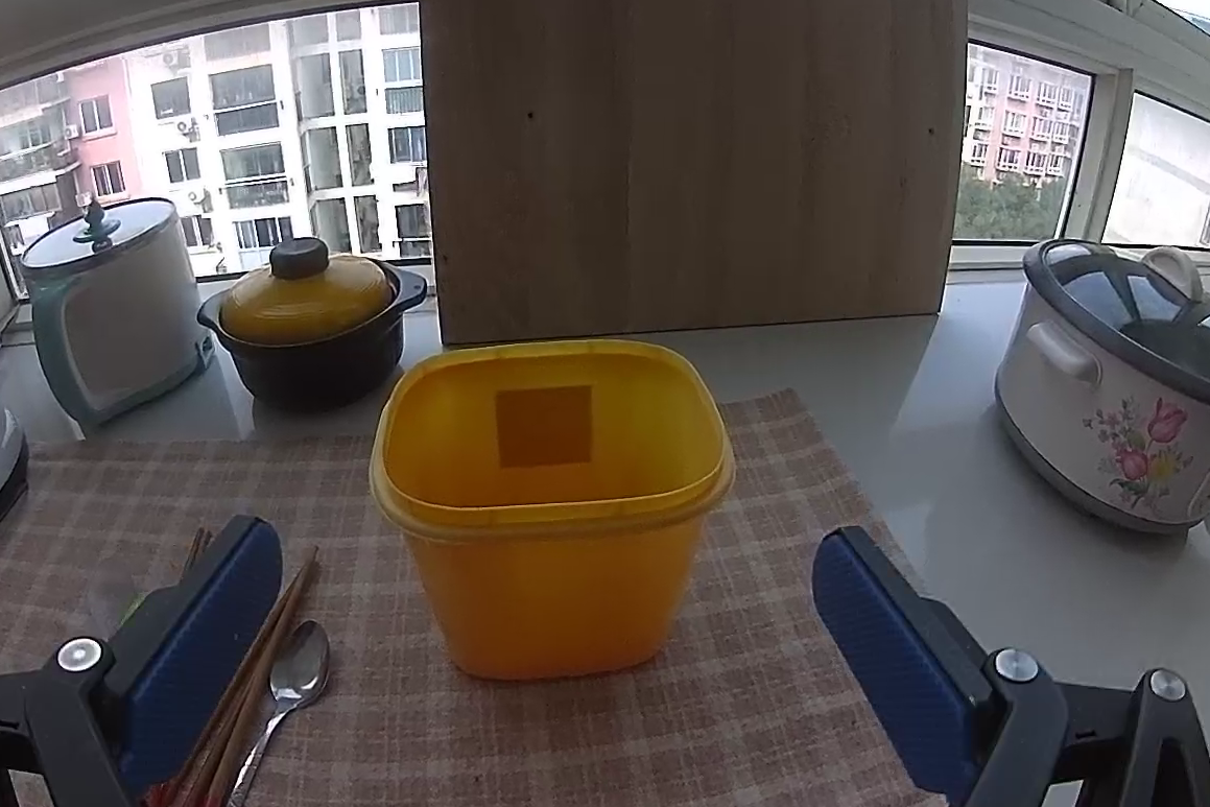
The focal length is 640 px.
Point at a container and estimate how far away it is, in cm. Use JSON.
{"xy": [553, 515], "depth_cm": 21.9}
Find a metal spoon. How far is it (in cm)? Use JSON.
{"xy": [282, 706], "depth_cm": 27.5}
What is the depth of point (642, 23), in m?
0.497
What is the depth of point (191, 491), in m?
0.415
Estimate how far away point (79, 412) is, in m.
0.443
